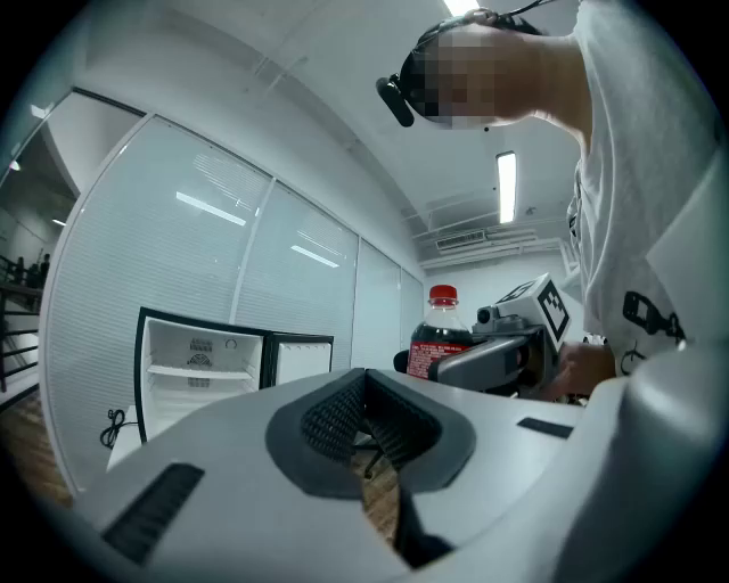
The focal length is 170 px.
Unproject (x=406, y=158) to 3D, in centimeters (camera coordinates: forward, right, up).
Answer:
(174.8, 49.4, 158.6)

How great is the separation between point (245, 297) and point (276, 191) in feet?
2.71

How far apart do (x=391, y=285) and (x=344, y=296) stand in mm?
894

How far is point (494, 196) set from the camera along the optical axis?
1991 mm

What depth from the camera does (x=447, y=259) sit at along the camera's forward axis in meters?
2.92

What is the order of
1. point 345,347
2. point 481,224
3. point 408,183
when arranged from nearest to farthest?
point 345,347
point 408,183
point 481,224

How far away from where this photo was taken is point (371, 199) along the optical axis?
2.10m

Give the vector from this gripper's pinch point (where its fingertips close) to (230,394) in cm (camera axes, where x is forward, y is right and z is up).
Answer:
(44.4, -57.8, -39.0)

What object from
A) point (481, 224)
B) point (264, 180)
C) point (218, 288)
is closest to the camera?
point (218, 288)

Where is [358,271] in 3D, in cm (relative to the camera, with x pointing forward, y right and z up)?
(178.5, -7.1, 19.6)

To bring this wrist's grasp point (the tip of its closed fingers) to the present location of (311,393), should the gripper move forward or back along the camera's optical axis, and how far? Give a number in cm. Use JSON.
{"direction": "back", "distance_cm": 3.6}

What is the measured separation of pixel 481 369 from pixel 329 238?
61.83 inches

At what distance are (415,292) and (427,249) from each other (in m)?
0.94

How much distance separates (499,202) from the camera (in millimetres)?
1514

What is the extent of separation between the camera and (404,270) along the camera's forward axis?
2637 millimetres

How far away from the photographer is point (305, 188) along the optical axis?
1.32 m

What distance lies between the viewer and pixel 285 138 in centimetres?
115.8

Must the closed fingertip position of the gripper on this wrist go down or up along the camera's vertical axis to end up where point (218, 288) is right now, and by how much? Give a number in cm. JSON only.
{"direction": "up", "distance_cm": 6.3}

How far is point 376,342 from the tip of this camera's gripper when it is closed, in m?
1.90

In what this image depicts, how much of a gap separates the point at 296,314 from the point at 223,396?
2.380 feet

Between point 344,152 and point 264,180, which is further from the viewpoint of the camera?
point 344,152

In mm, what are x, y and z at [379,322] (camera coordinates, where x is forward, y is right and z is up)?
(2003, 176, -385)

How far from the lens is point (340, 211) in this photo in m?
1.62

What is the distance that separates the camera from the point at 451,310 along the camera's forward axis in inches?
6.12

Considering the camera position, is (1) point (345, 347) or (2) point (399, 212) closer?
(1) point (345, 347)

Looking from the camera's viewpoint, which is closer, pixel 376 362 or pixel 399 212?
pixel 376 362

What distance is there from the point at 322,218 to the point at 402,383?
1.61m
